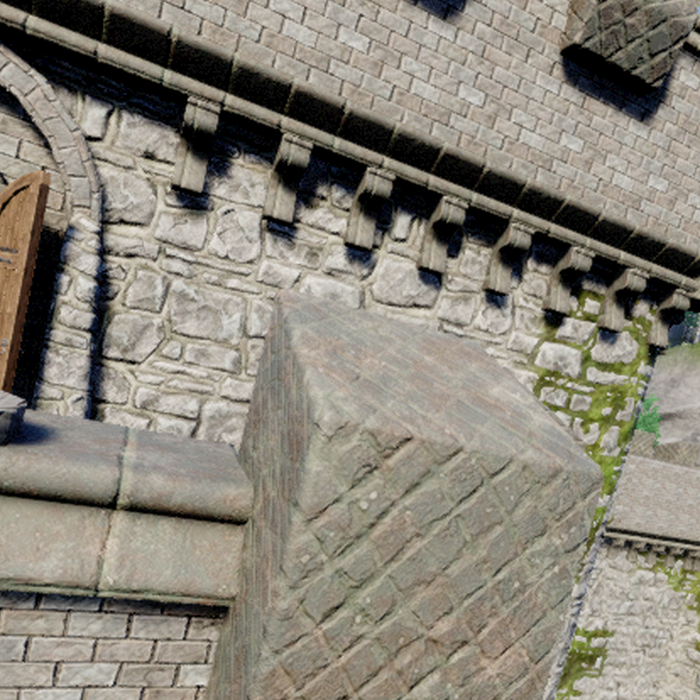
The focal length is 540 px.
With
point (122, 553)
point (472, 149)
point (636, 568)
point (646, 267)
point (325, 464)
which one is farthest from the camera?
point (636, 568)

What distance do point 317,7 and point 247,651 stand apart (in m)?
6.13

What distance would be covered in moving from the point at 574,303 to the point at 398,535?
669 centimetres

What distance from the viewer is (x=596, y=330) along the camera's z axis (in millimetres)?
8038

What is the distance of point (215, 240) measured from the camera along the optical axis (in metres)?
6.09

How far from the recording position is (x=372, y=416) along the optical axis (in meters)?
1.99

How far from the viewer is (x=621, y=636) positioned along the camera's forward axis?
20113mm

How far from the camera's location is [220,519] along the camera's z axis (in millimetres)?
2403

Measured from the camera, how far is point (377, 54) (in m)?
6.25

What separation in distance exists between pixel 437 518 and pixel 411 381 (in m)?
0.66

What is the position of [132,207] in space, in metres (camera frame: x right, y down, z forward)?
(-2.28, -1.45, 5.78)

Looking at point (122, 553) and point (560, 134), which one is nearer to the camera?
point (122, 553)

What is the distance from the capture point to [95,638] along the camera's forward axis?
2.23 meters

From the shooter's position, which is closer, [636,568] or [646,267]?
[646,267]

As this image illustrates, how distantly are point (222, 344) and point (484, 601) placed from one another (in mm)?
4617

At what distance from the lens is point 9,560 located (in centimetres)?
200

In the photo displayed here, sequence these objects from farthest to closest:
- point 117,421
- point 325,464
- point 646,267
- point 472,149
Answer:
point 646,267, point 472,149, point 117,421, point 325,464

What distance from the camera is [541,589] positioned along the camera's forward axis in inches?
88.9

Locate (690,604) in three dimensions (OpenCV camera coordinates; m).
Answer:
(13.61, 10.28, 21.18)

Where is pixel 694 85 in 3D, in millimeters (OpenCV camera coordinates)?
(4511, -3406, 7831)

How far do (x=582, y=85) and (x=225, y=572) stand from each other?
7266 millimetres

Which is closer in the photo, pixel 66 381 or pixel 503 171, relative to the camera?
pixel 66 381

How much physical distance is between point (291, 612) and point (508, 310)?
20.5 ft
